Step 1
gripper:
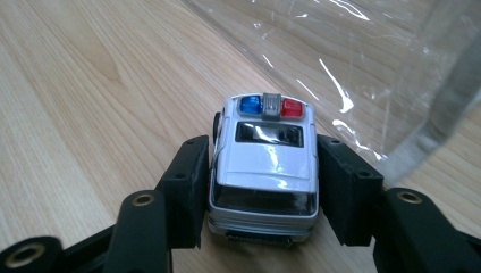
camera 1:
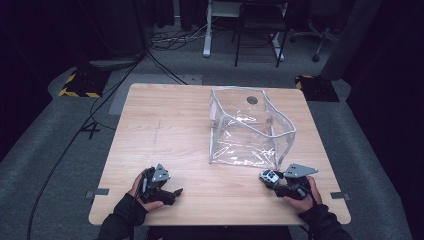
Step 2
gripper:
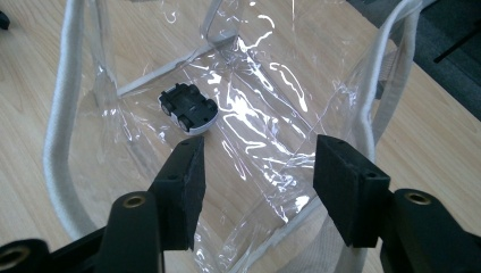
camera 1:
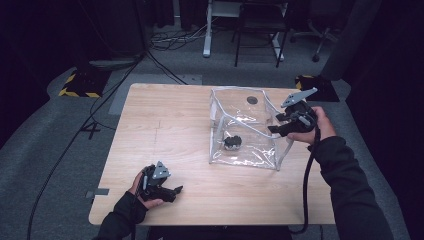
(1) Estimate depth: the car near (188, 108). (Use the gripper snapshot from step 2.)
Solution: roughly 0.26 m
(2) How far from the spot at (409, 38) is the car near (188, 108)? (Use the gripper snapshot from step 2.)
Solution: roughly 0.19 m
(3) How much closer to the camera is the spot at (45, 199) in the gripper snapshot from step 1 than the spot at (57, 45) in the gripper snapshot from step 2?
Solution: 0.20 m
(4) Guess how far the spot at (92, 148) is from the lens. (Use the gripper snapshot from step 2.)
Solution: roughly 0.27 m
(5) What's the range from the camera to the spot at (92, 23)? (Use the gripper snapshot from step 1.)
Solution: roughly 0.17 m
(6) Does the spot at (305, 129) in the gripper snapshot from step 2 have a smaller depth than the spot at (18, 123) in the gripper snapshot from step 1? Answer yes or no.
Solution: no
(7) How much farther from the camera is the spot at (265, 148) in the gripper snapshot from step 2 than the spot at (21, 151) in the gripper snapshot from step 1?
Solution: 0.18 m
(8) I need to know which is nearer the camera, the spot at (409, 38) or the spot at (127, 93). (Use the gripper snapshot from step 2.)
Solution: the spot at (409, 38)
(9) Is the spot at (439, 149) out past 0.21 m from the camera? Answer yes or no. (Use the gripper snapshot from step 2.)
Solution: yes
